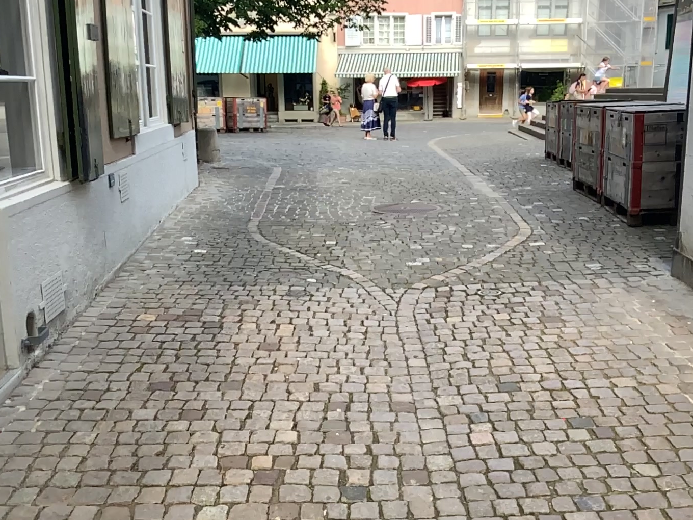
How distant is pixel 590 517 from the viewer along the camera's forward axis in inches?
98.4

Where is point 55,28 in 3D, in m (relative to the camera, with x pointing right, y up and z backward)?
(-1.50, 1.19, -4.26)

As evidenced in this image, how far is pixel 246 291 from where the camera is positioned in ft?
16.3

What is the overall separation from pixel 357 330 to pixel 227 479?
165 centimetres

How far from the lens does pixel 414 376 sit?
3.70 metres

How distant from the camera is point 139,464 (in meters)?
2.88

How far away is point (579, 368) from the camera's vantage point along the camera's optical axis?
12.1 feet

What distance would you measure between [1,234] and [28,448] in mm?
977

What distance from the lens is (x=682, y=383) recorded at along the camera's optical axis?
11.3ft

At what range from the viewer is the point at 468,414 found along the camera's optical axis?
3285mm

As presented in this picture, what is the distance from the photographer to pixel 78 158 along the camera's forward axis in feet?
15.0

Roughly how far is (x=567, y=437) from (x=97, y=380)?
6.61ft

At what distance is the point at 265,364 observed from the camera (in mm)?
3814

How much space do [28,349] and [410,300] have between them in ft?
6.98

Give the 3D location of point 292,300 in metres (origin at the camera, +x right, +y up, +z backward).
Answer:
(-0.32, -0.24, -4.82)

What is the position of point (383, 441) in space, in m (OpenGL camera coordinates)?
(0.14, -0.69, -3.08)
